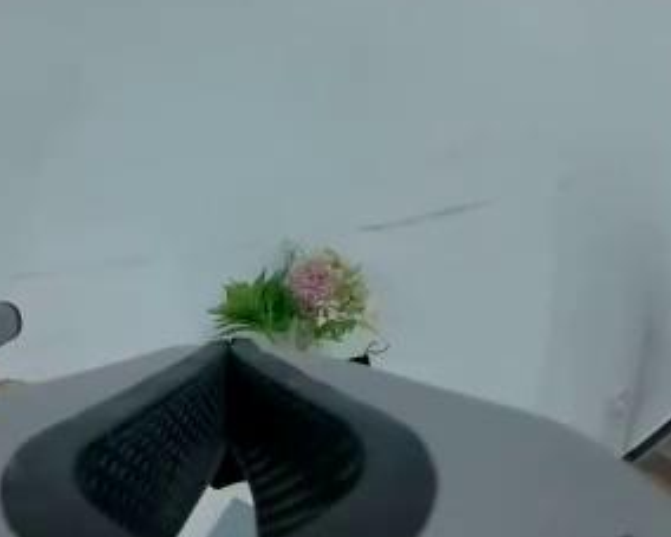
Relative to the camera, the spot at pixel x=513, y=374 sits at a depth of 35.4 inches.
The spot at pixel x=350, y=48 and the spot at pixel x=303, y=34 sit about 3.9 inches from each other.
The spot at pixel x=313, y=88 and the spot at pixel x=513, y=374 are 31.9 inches apart.
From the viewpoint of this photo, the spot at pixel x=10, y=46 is 16.7 inches away.
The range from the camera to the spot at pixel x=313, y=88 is 24.5 inches.
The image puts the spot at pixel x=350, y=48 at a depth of 24.6 inches.
